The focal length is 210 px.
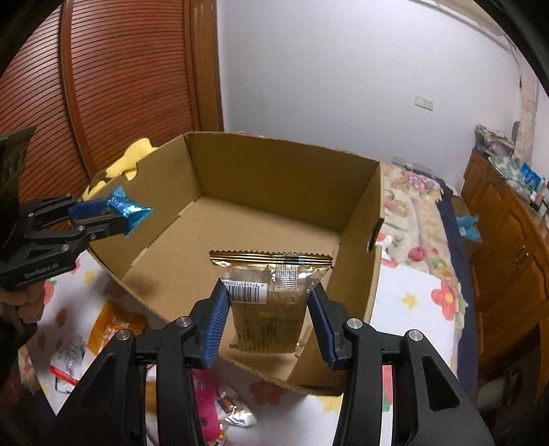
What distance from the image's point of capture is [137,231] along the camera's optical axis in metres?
0.268

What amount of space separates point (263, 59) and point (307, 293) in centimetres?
210.8

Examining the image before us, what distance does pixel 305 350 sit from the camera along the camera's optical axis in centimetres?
17.7

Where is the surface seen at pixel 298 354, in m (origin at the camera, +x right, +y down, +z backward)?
(0.029, 0.127, -0.182)

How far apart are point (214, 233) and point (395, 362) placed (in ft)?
0.933

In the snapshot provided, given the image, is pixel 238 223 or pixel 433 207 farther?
pixel 433 207

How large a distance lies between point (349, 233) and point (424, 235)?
26.52 inches

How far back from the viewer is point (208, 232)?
0.311 meters

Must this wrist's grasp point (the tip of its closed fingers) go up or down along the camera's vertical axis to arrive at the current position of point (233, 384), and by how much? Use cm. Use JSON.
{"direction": "down", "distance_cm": 11.7}

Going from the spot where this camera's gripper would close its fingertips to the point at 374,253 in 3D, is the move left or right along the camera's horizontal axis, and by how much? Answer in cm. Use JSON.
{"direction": "right", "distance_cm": 6.8}

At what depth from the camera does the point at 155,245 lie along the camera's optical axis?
0.295 meters

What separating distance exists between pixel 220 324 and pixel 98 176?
2.379 ft

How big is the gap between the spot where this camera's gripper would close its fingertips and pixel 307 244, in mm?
168

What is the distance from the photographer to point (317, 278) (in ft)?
0.366

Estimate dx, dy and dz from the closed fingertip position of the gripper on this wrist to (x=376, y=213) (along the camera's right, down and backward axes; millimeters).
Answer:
(88, -48, -30)

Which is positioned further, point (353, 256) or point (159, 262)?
point (159, 262)

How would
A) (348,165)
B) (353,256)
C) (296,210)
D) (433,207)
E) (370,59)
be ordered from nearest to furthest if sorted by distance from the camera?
(353,256), (348,165), (296,210), (433,207), (370,59)

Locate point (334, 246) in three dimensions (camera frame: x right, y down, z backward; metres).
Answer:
(0.090, 0.027, -0.284)

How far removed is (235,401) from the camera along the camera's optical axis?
5.66 inches

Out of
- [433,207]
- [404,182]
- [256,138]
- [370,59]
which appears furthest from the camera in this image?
[370,59]

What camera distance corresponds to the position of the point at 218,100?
1879 millimetres

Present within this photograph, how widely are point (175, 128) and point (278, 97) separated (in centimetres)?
116.8

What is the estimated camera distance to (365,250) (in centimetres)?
15.2

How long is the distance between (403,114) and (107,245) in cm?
199.3

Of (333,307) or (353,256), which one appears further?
(353,256)

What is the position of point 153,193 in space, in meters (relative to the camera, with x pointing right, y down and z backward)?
(-0.174, -0.051, -0.281)

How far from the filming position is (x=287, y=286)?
0.354 ft
